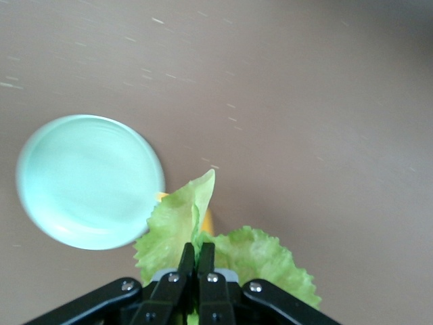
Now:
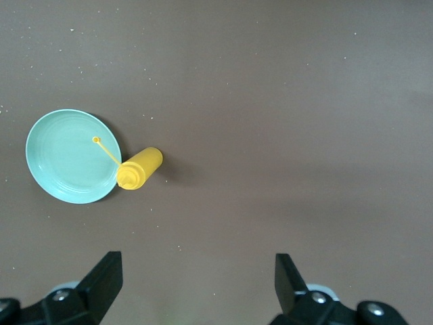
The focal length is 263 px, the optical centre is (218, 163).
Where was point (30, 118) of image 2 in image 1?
[47, 109]
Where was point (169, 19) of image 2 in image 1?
[284, 59]
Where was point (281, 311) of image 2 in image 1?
on the gripper
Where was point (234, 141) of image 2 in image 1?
[300, 227]
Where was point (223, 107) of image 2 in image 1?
[304, 183]
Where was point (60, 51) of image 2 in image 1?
[129, 39]
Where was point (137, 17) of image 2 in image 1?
[246, 40]
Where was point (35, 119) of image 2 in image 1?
[53, 112]
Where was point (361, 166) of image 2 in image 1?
[422, 295]
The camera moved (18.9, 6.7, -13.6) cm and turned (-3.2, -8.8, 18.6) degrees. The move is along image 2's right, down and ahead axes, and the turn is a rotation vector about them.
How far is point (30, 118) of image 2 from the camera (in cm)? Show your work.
Match in image 1: (47, 109)
Lens distortion: small
With the camera's turn undone = (47, 109) rotated by (3.2, 8.8, -18.6) degrees = (89, 146)
Parallax in x = 89 - 30 = 59 px
Pixels from centre = 89 - 218 = -129 px
Depth = (focal length * move right - pixels from centre * move ahead) / parallax = (263 * 18.9 - (-129) * (-13.6)) / 59 = (4970.7 - 1754.4) / 59 = 3216.3 / 59 = 54.5 cm
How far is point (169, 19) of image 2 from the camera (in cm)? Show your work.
Match in image 1: (284, 59)
Lens distortion: small
With the camera's turn undone = (284, 59) rotated by (3.2, 8.8, -18.6) degrees = (288, 13)
Parallax in x = 288 - 169 = 119 px
Pixels from centre = 288 - 218 = 70 px
Depth = (focal length * move right - pixels from centre * move ahead) / parallax = (263 * 18.9 - 70 * (-13.6)) / 119 = (4970.7 - (-952)) / 119 = 5922.7 / 119 = 49.8 cm
